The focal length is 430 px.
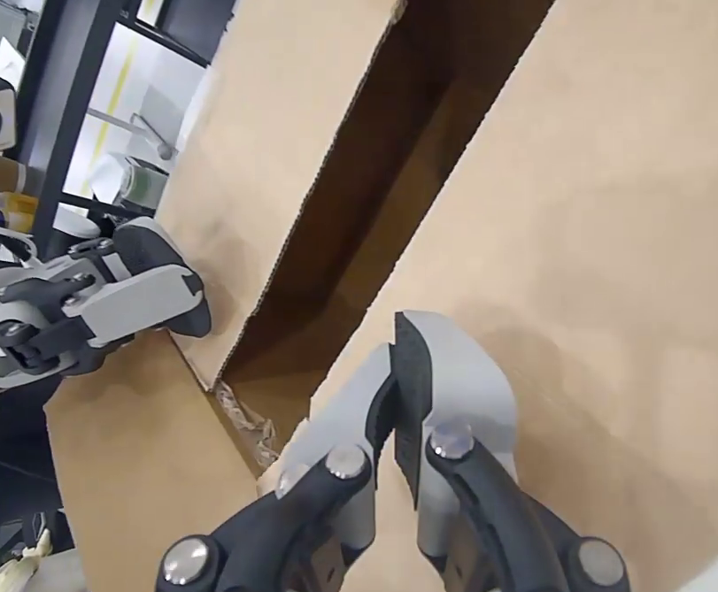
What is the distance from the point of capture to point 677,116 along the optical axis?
96mm

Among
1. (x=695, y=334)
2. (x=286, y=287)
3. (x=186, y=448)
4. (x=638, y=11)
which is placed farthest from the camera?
(x=286, y=287)

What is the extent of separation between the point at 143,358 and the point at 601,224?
260 mm

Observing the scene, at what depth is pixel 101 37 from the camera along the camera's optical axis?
60.5cm

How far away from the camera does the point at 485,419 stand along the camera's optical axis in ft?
0.264

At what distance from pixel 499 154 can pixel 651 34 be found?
0.052 metres

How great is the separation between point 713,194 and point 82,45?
761mm

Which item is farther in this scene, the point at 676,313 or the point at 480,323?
the point at 480,323

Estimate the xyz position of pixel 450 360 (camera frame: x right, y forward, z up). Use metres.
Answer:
(0.018, 0.087, -0.014)

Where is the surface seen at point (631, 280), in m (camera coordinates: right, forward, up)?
(0.066, 0.097, 0.003)

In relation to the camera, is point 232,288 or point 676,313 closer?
point 676,313

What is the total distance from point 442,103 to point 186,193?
0.632ft

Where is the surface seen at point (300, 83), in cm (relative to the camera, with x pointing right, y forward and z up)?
(-2.7, 20.3, 9.6)

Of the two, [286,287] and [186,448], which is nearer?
[186,448]

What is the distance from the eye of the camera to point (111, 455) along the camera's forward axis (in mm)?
248

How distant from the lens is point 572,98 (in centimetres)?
12.0

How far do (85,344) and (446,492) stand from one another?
214 mm

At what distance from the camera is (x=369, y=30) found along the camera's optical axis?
176 millimetres

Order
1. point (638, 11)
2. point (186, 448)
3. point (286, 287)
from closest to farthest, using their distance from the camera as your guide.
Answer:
point (638, 11)
point (186, 448)
point (286, 287)

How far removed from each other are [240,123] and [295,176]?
5.6 centimetres

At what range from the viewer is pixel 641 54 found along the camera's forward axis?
0.357 ft

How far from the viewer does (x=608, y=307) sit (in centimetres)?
10.0

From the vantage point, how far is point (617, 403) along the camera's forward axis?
0.319ft
